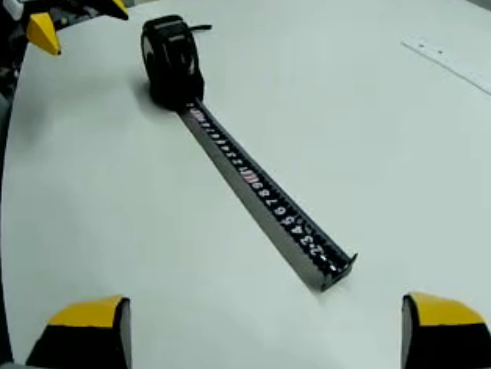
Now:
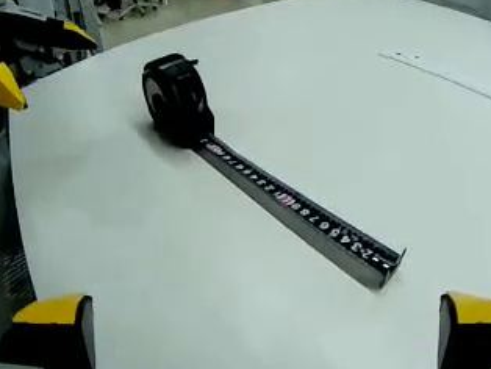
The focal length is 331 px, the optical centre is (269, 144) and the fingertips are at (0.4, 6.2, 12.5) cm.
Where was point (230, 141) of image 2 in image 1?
[214, 109]
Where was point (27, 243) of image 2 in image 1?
[6, 186]
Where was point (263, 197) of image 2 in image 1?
[229, 171]
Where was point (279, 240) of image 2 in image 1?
[235, 219]
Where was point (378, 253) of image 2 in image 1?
[328, 252]
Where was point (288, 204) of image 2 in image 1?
[250, 181]
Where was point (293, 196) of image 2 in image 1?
[258, 174]
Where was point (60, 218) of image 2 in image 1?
[39, 165]
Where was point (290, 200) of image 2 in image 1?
[253, 178]
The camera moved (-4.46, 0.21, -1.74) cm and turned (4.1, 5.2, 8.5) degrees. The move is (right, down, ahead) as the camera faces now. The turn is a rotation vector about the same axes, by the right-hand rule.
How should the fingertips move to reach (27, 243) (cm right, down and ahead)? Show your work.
Match in image 1: (6, 186)
Lens distortion: too large to triangulate
Depth ≈ 23.3 cm
Right of the camera ≈ -22.1 cm
Down from the camera ≈ 9.0 cm
Offset = (right, down, depth) − fingertips = (-22.1, 9.0, 23.3) − (0.4, 6.2, 12.5) = (-22.5, 2.8, 10.8) cm
Between the fingers? no
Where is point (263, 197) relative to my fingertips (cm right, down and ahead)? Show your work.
Match in image 1: (229, 171)
Lens distortion: small
Corrected for the turn = (229, 171) rotated by (-4.1, -5.2, -8.5) degrees = (204, 204)
Shift in x = 204 − 263 = -59 px
Pixels from centre = 204 − 269 = -65 px
Depth = (focal length × move right − pixels from centre × move ahead) / shift = (331 × (-4.46) − (-65) × (-1.74)) / (-59) = (-1476.26 − 113.1) / (-59) = -1589.36 / (-59) = 26.9 cm
Right of the camera = (x − centre x) × depth / focal length = (263 − 269) × 26.9 / 331 = -0.5 cm
Down from the camera = (y − centre y) × depth / focal length = (197 − 144) × 26.9 / 331 = 4.3 cm
Offset = (right, down, depth) − fingertips = (-0.5, 4.3, 26.9) − (0.4, 6.2, 12.5) = (-0.9, -1.9, 14.4) cm
Between the fingers? no
